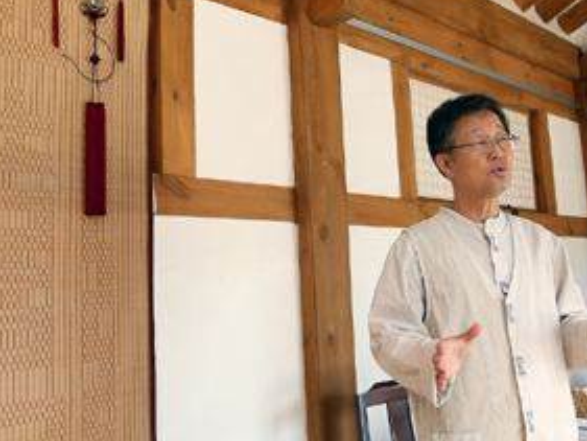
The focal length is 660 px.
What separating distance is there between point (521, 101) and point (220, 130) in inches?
98.3

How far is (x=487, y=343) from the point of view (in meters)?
1.62

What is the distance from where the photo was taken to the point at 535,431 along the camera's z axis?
5.18 ft

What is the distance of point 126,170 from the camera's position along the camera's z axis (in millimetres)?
2093

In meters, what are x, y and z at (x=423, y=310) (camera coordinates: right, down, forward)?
(0.33, 0.23, 1.67)

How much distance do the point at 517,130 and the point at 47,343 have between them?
3.27 meters

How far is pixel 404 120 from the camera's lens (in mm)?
3315

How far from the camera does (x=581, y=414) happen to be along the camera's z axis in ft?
7.21

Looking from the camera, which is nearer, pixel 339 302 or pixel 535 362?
pixel 535 362

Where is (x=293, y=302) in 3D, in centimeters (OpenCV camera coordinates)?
(0, 32, 256)

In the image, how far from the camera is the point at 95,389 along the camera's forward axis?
1929 millimetres

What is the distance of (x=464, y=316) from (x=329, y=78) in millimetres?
1476

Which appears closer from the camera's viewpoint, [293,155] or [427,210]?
[293,155]

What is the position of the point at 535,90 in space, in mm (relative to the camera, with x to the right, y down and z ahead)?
(1563, -833, 4337)

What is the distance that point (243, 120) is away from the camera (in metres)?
2.50

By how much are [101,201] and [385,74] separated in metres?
1.76

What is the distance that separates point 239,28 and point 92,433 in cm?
154

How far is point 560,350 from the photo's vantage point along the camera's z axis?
1.72 metres

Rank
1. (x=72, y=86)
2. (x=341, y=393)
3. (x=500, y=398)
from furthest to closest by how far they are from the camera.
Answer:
(x=341, y=393) > (x=72, y=86) > (x=500, y=398)

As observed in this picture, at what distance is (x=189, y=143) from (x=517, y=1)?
2789 mm

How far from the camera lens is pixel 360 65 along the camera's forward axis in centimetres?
312

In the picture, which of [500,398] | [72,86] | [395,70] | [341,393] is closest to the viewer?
[500,398]

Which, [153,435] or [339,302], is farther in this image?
[339,302]
